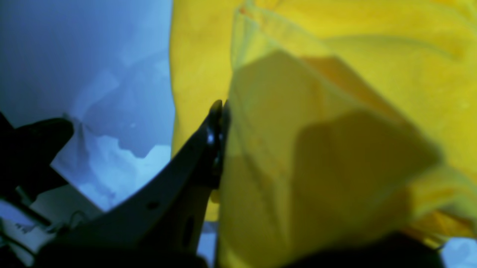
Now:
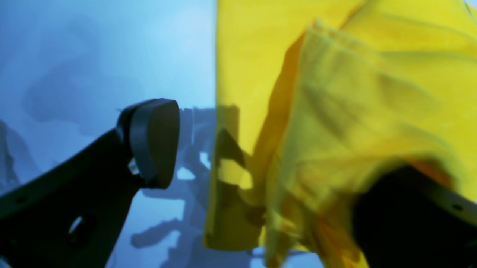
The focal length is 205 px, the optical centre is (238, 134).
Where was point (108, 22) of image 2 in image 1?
out of view
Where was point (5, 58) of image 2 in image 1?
[111, 25]
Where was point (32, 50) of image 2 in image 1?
[133, 14]
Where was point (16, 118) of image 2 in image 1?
[119, 83]
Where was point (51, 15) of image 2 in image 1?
out of view
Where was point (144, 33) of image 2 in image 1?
out of view
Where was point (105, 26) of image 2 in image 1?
out of view
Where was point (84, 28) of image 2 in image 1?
out of view
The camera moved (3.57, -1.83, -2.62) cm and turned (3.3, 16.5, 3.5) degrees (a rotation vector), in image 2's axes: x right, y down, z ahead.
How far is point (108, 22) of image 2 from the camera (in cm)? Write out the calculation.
Match in image 1: out of view, so can't triangulate
Estimated depth ≈ 18.5 cm
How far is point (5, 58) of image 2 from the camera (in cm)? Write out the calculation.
Match in image 1: (111, 25)
Lens distortion: too large to triangulate
Estimated depth ≈ 19.9 cm
